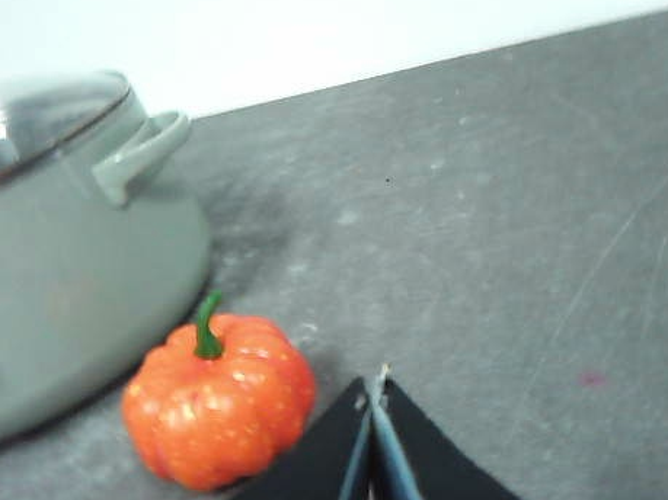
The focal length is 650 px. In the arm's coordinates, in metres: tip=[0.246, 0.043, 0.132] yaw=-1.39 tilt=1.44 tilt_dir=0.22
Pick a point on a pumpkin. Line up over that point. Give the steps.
Pumpkin: pixel (217, 407)
Where the gripper would land: below the picture
Offset right in the picture ≈ -0.088 m
Offset up in the picture ≈ 0.106 m
Picture right, in the arm's axes = (cos(yaw), sin(yaw)) = (cos(-1.39), sin(-1.39)) = (0.180, -0.984)
Picture up, in the arm's axes = (-sin(yaw), cos(yaw)) = (0.984, 0.180)
Move = offset right × picture right + offset up × picture up = -0.088 × (0.180, -0.984) + 0.106 × (0.984, 0.180) = (0.088, 0.106) m
New position = tip + move = (0.246, 0.043) + (0.088, 0.106) = (0.334, 0.149) m
Distance to move = √(0.088² + 0.106²) = 0.138 m
Lined up already (within 0.02 m)? 0.138 ≥ 0.02, so no
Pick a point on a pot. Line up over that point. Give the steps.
Pot: pixel (34, 284)
Where the gripper would land: below the picture
Offset right in the picture ≈ -0.181 m
Offset up in the picture ≈ 0.173 m
Picture right, in the arm's axes = (cos(yaw), sin(yaw)) = (cos(-1.39), sin(-1.39)) = (0.180, -0.984)
Picture up, in the arm's axes = (-sin(yaw), cos(yaw)) = (0.984, 0.180)
Move = offset right × picture right + offset up × picture up = -0.181 × (0.180, -0.984) + 0.173 × (0.984, 0.180) = (0.138, 0.209) m
New position = tip + move = (0.246, 0.043) + (0.138, 0.209) = (0.384, 0.252) m
Distance to move = √(0.138² + 0.209²) = 0.250 m
Lined up already (within 0.02 m)? 0.250 ≥ 0.02, so no
